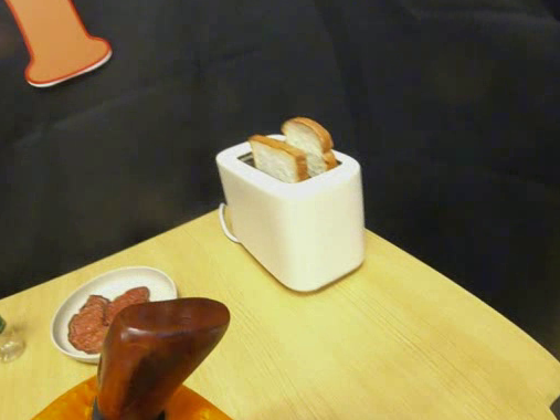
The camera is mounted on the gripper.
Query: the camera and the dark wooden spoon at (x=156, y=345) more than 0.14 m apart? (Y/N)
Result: N
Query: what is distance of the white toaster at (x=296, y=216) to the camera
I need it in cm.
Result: 37.5 cm
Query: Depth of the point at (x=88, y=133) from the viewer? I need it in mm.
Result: 519 mm
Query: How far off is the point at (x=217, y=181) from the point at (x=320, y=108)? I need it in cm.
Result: 29.0 cm
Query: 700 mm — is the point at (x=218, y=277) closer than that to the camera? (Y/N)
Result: Y
